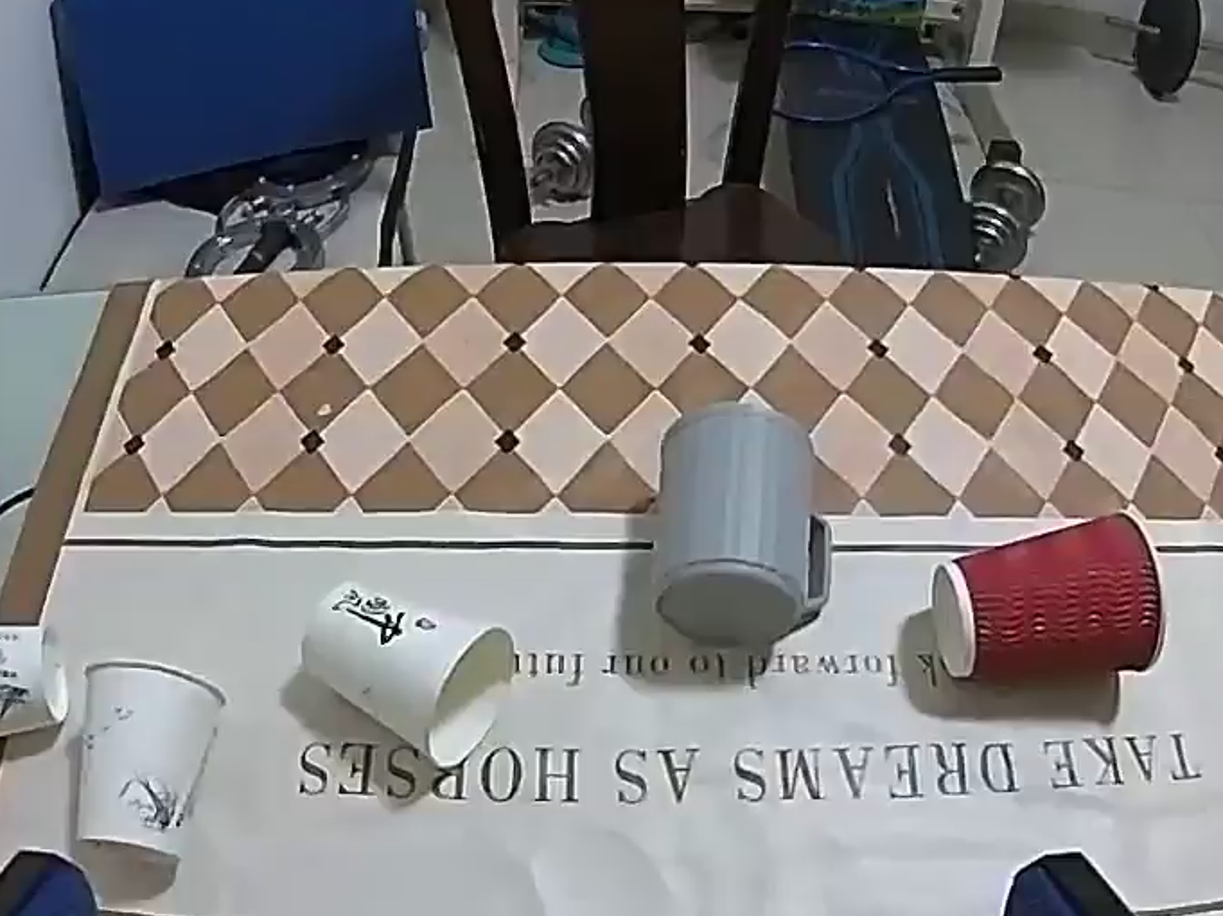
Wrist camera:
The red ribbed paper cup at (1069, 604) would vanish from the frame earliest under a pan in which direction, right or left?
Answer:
left
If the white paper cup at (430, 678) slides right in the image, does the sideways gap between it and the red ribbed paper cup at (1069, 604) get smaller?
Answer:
yes
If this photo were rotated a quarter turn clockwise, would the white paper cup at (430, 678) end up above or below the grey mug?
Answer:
above
